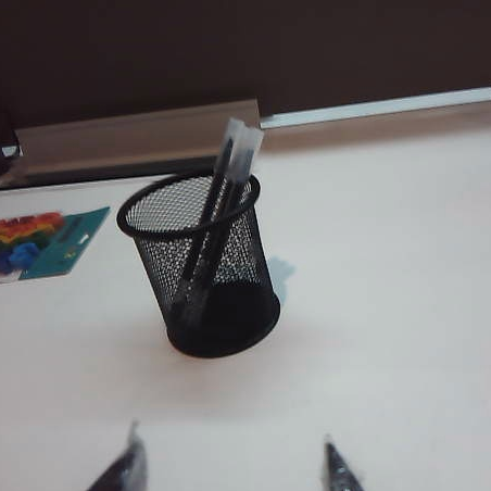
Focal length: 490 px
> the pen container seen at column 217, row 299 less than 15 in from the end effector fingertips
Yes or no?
yes
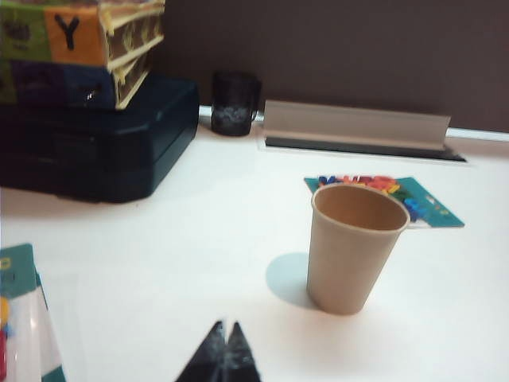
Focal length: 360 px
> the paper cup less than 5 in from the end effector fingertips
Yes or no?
no
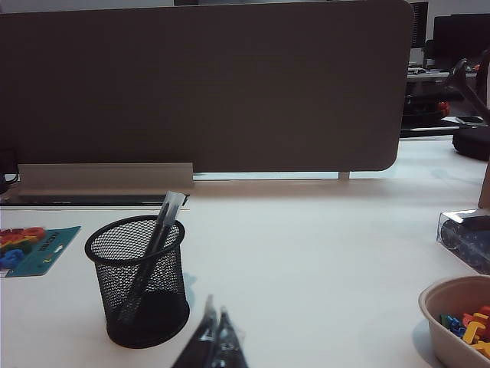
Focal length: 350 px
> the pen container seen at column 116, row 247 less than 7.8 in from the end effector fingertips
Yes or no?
no
